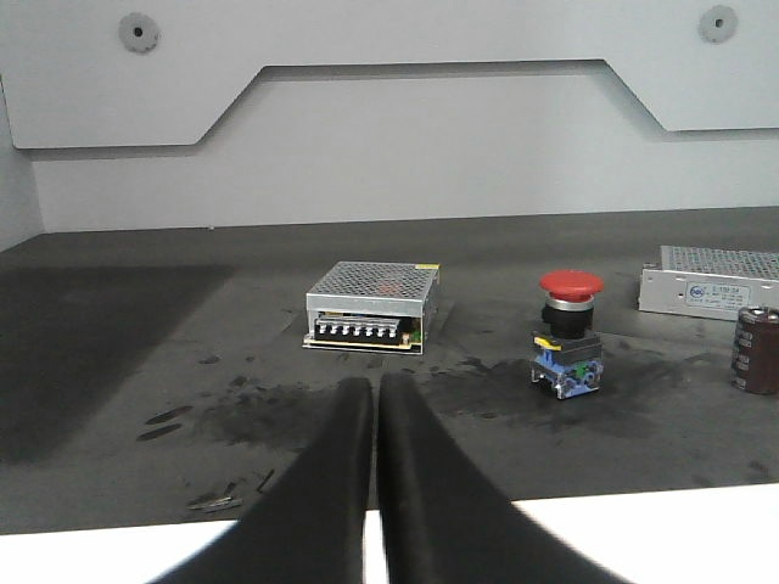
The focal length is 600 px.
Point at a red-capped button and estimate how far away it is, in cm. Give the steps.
Position in the image: (566, 285)
Endpoints: (542, 286), (603, 286)
Apparent span = 603 - 542 = 61 px
Actual span: about 3.7 cm
Depth = focal length * actual span / apparent span = 600 * 3.7 / 61 = 36.4 cm
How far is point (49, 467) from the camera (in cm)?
33.1
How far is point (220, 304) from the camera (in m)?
0.594
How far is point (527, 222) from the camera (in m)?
0.941
